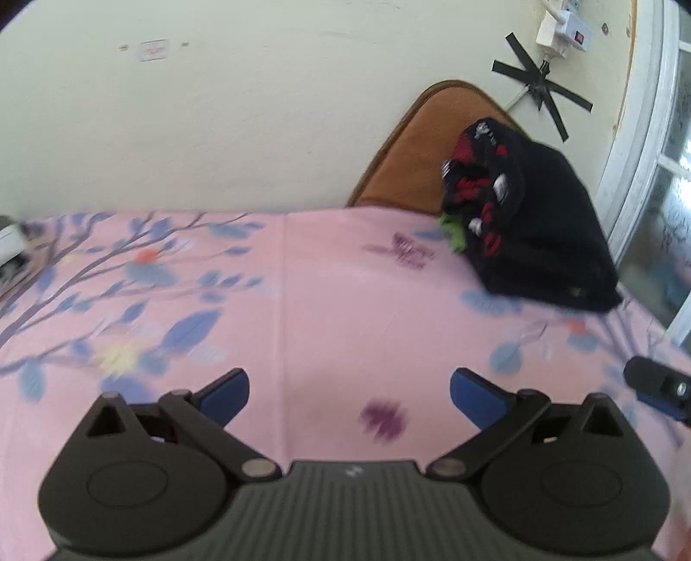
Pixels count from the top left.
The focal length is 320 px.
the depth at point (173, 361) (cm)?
It's roughly 17.6 centimetres from the lens.
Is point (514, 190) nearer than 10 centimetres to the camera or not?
Nope.
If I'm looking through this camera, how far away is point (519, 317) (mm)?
257 millimetres.
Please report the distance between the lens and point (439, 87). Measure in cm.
That's 31.5 centimetres.
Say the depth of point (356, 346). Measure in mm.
213 millimetres, roughly.
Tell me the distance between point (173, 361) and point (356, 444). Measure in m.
Straight line: 0.122 metres.
